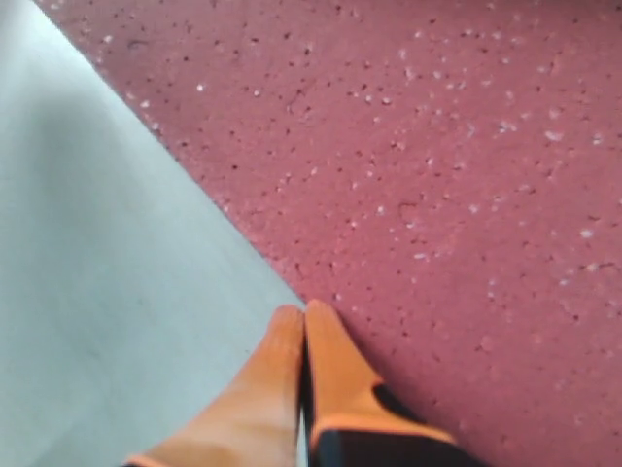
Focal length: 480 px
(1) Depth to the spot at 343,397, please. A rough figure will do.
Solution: 77 mm.
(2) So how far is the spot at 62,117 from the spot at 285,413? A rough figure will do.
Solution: 166 mm.
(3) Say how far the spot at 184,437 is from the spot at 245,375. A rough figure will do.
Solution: 19 mm.
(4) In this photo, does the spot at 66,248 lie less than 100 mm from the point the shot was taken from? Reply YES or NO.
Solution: NO.
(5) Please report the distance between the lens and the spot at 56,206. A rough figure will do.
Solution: 187 mm.
